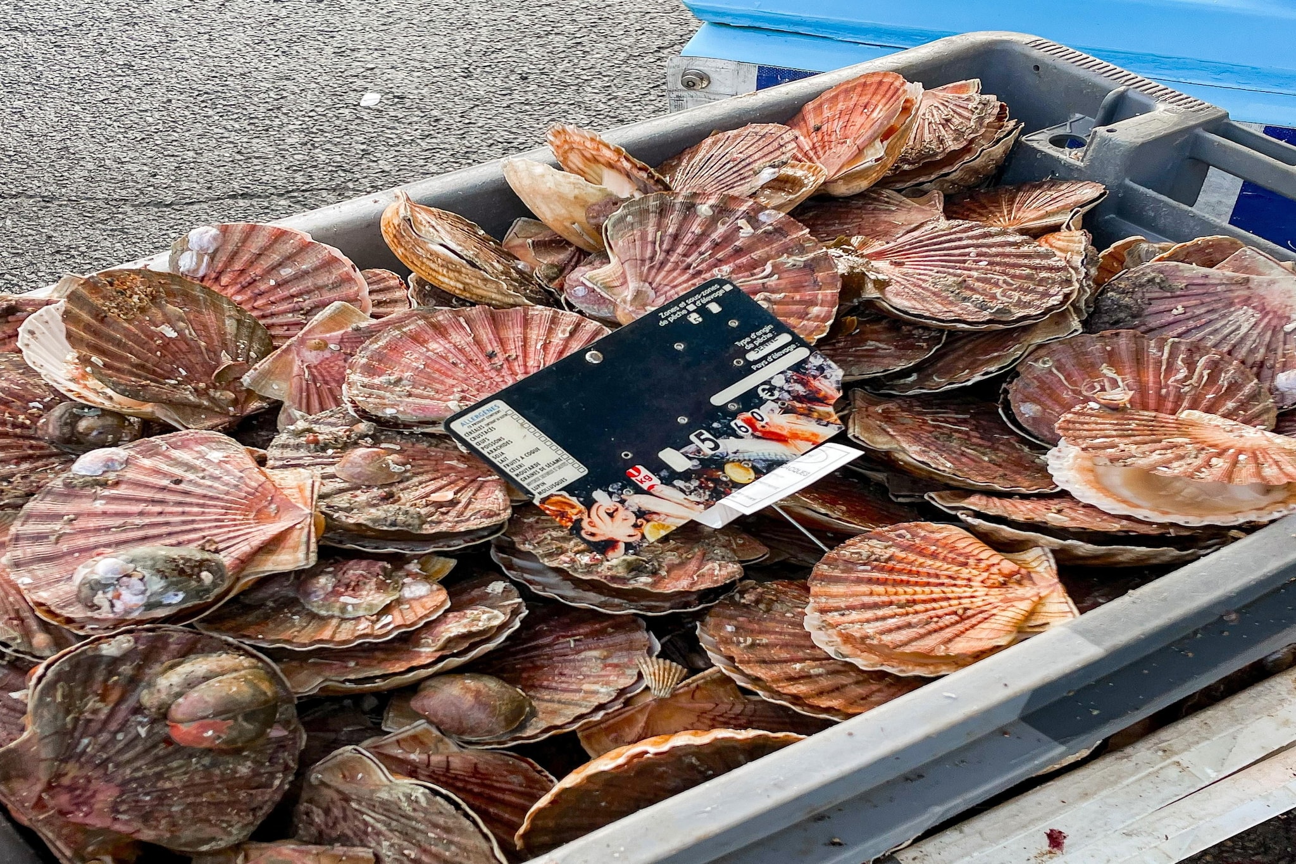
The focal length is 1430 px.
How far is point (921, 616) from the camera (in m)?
0.559
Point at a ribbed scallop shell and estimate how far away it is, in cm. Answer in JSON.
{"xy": [150, 514], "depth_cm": 55.9}
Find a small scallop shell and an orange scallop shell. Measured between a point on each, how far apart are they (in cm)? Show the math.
Small scallop shell: pixel (928, 600), depth ≈ 56.4 cm
Orange scallop shell: pixel (268, 271), depth ≈ 69.9 cm
Gap in the image plane ≈ 32.9 cm
Depth gap = 69.9 − 56.4 = 13.5 cm
Straight-line distance = √(gap in the image plane² + depth gap²) = √(32.9² + 13.5²) = 35.6 cm
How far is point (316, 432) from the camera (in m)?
0.612
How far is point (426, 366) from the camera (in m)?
0.627
